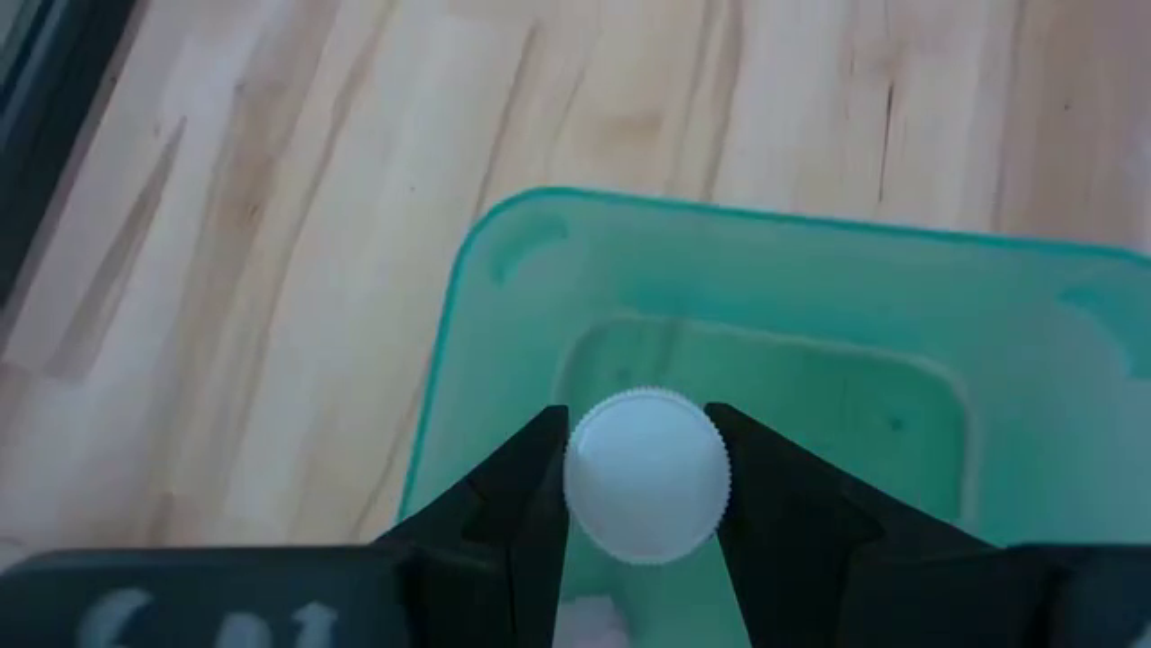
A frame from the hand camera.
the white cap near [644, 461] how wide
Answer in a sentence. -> My estimate is 0.026 metres.
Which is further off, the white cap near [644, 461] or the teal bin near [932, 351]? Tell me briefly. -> The teal bin, I'd say.
